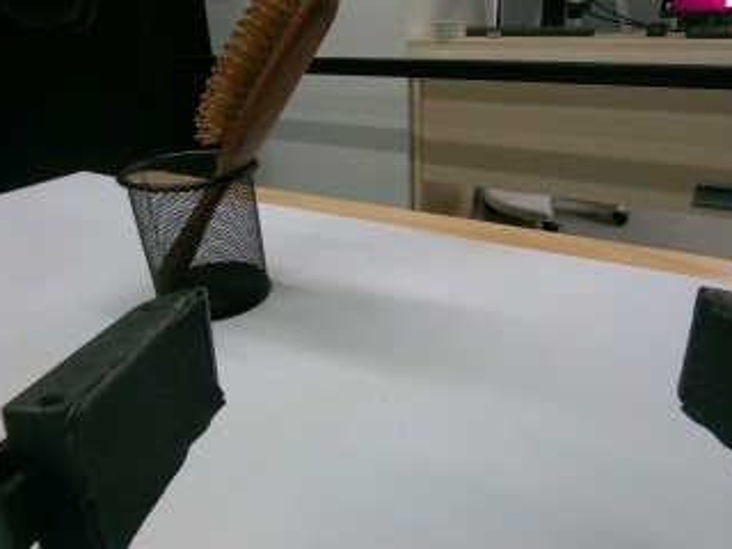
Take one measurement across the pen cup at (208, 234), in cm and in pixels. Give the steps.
Physical span ≈ 7.7 cm
Opposite edges: (141, 243), (259, 228)
Span in pixels = √((259 − 141)² + (243 − 228)²) = 119 px
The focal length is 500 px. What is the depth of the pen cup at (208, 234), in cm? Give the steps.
Depth = focal length × physical span ÷ span in pixels = 500 × 7.7 ÷ 119 = 32.4 cm
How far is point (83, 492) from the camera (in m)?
0.060
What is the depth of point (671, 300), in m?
0.358
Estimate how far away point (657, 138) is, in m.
1.265
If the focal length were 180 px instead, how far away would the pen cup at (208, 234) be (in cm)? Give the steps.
Depth = focal length × physical span ÷ span in pixels = 180 × 7.7 ÷ 119 = 11.6 cm
